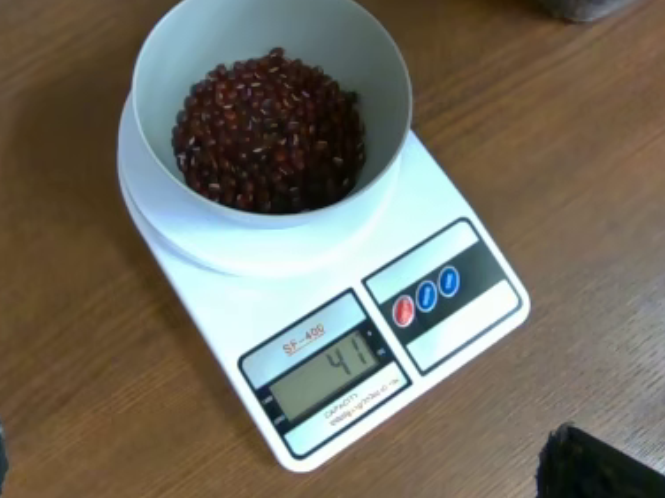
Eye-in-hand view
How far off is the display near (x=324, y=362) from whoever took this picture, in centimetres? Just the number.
27.7
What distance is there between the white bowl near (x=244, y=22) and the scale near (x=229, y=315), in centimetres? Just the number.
14.3
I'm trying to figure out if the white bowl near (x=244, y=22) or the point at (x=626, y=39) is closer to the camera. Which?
white bowl near (x=244, y=22)
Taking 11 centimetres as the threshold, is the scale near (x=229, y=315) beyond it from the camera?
Yes
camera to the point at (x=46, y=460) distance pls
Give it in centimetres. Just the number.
26.2
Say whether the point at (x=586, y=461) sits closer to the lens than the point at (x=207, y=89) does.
Yes
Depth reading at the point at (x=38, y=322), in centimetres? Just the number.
28.1
